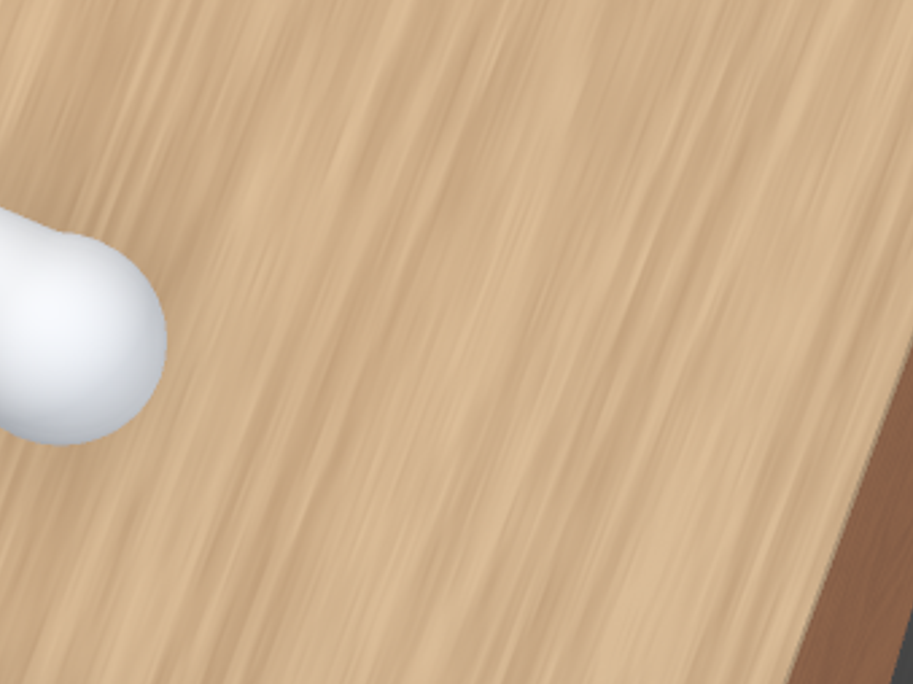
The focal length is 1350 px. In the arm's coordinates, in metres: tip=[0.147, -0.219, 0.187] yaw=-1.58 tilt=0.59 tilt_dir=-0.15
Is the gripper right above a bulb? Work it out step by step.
Bulb: at (1, 292)
Spot straight below the gripper: (275, 517)
Error right in the picture: about -0.053 m
Error up in the picture: about 0.047 m
Picture right, in the arm's axes = (cos(yaw), sin(yaw)) = (cos(-1.58), sin(-1.58)) = (-0.009, -1.000)
Picture up, in the arm's axes = (-sin(yaw), cos(yaw)) = (1.000, -0.009)
Move = error right * picture right + error up * picture up = -0.053 * (-0.009, -1.000) + 0.047 * (1.000, -0.009) = (0.047, 0.053) m
Target = tip + move = (0.147, -0.219) + (0.047, 0.053) = (0.194, -0.166) m
Length of the move = sqrt(0.047^2 + 0.053^2) = 0.071 m
Lined up (within 0.02 m)? 0.071 >= 0.02, so no
